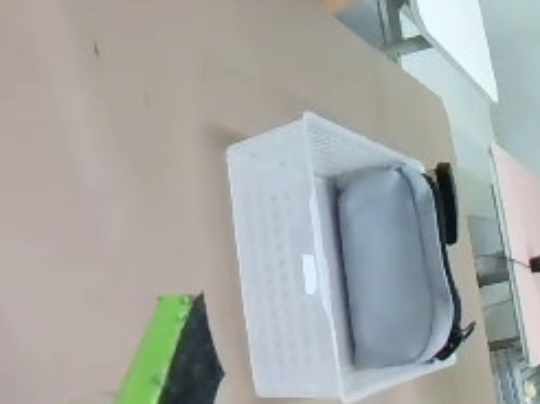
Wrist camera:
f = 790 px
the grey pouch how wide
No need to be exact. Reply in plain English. 10 centimeters wide.
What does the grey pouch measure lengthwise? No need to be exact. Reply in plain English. It measures roughly 19 centimeters.
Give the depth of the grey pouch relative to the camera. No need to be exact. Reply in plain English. It's 71 centimeters away.
